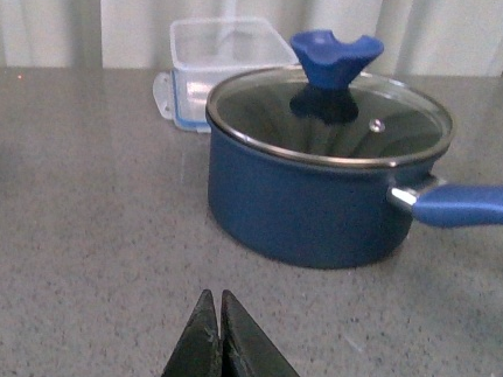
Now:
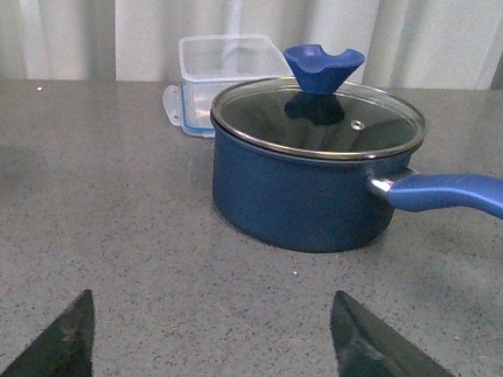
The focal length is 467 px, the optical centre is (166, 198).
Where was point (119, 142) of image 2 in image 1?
[105, 138]
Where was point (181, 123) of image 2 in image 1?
[173, 116]
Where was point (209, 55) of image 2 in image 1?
[203, 39]
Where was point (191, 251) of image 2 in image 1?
[185, 269]
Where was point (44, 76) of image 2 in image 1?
[25, 63]
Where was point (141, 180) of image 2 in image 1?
[129, 182]
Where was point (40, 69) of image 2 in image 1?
[20, 56]
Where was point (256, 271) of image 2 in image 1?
[258, 293]
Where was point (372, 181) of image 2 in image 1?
[393, 191]
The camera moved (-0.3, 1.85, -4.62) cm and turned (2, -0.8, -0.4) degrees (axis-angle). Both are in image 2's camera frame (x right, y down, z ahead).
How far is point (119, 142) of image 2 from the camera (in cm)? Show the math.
Match in image 1: (105, 138)
Lens distortion: small
Corrected for the turn = (105, 138) rotated by (-2, 0.8, 0.4) degrees = (112, 154)
Shift in y = 154 - 142 = 12 px
Pixels from centre = 154 - 198 = -44 px
Depth = (focal length * move down - pixels from centre * move ahead) / shift = (467 * 1.85 - (-44) * (-4.62)) / 12 = (863.95 - 203.28) / 12 = 660.67 / 12 = 55.1 cm
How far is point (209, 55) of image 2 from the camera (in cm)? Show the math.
Match in image 1: (203, 39)
Lens distortion: small
Corrected for the turn = (203, 39) rotated by (-2, 0.8, 0.4) degrees = (210, 57)
Shift in y = 57 - 55 = 2 px, too small to triangulate
Estimated depth ≈ 72.3 cm
